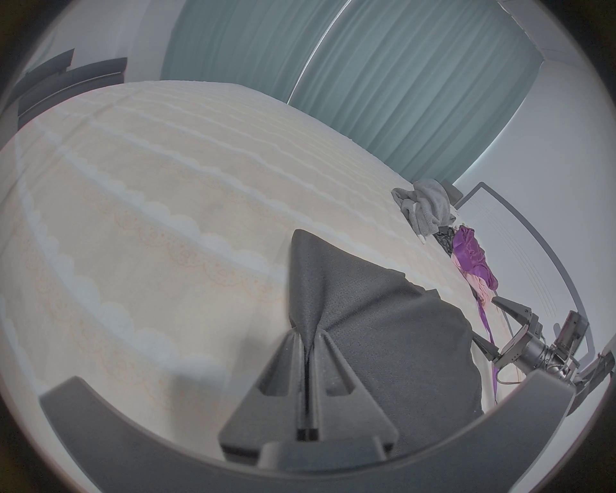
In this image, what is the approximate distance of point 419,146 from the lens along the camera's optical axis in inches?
44.66

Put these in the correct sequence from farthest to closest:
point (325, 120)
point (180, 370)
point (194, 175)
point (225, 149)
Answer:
point (325, 120) → point (225, 149) → point (194, 175) → point (180, 370)

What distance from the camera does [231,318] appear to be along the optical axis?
8.7 cm

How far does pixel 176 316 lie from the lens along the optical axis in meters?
0.07

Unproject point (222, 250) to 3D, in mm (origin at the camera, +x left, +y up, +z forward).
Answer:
(59, -3, 110)

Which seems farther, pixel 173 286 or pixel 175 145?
pixel 175 145

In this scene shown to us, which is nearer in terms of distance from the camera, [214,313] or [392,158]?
[214,313]

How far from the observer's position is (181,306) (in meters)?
0.08

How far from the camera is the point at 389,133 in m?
1.12

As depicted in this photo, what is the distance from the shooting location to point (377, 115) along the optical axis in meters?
1.05

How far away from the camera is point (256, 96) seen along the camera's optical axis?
25.56 inches

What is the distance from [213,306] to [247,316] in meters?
0.02

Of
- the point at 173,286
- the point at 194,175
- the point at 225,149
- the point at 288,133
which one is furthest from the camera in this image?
the point at 288,133

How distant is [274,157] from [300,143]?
156mm

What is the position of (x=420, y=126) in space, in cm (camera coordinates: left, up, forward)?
(-94.1, 98.3, 101.4)

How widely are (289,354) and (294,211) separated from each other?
0.14 m

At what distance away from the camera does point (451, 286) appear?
0.28 m

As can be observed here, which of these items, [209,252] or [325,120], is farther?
[325,120]

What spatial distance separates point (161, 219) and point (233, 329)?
95 mm

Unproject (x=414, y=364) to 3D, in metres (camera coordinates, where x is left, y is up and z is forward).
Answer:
(-0.093, -0.103, 0.109)

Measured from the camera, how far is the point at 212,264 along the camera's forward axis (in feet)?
0.33

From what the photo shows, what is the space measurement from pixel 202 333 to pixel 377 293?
13.1cm

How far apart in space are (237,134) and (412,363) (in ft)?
1.25
